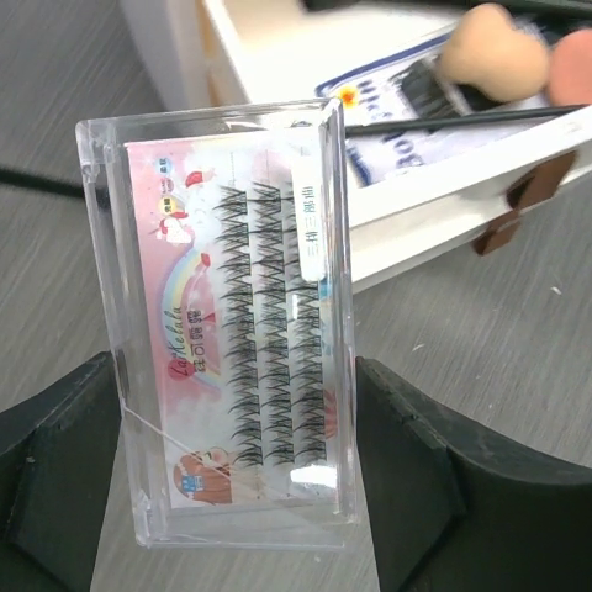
Approach-axis distance from fingertips to the white drawer box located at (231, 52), please. Answer: 143 millimetres
how far left or right do the fingers have to go to be in line with the white drawer box Answer: left: 3 millimetres
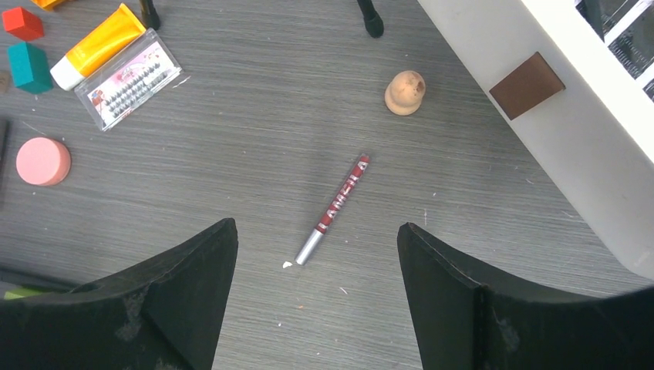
Approach-axis distance from fingertips to the small brown knob, please. Answer: 183 millimetres
how far left or right do the fingers have to go to be in line with the small brown knob Answer: right: 79 millimetres
